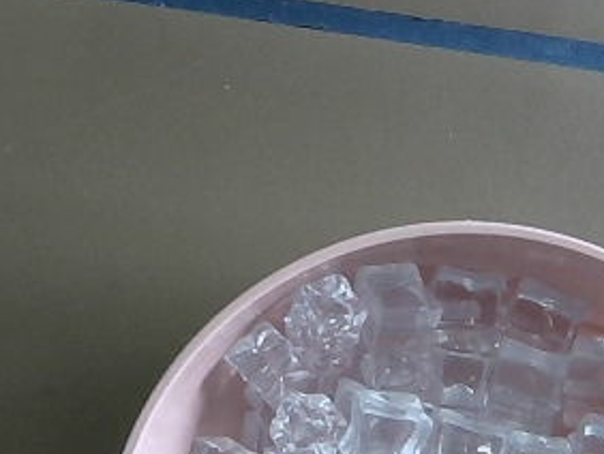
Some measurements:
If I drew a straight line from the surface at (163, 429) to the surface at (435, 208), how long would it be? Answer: Estimated: 13.5 cm.
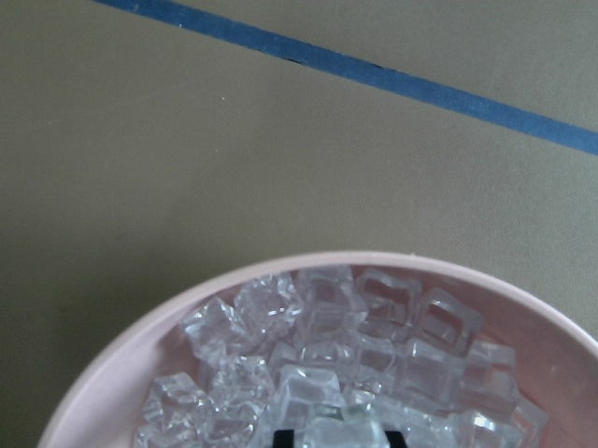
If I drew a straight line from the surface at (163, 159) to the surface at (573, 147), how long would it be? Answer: Estimated: 19.7 cm.
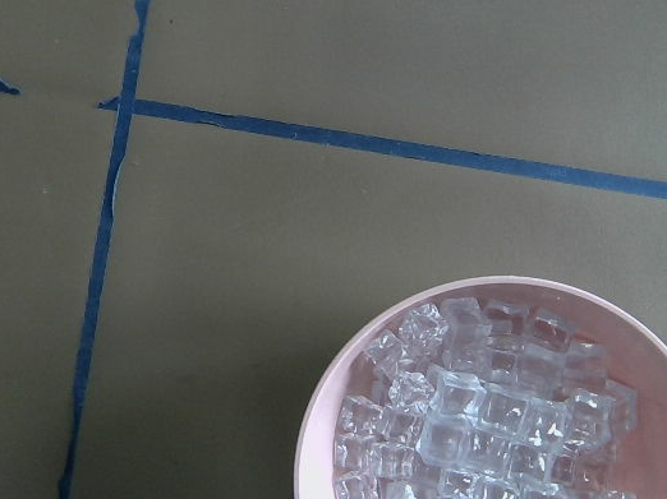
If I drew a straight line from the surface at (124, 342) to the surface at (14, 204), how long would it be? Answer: Estimated: 11.9 cm.
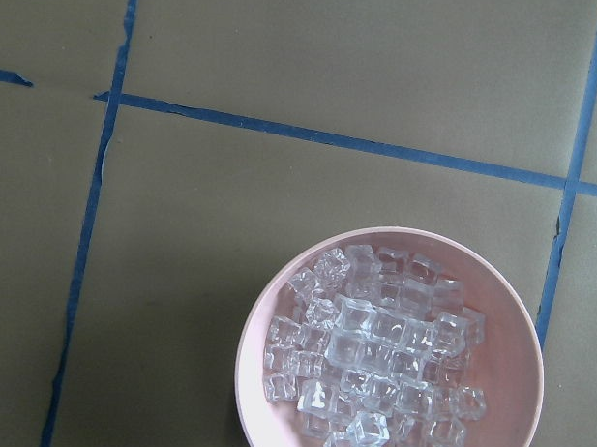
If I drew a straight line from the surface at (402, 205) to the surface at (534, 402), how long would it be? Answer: Estimated: 17.5 cm.
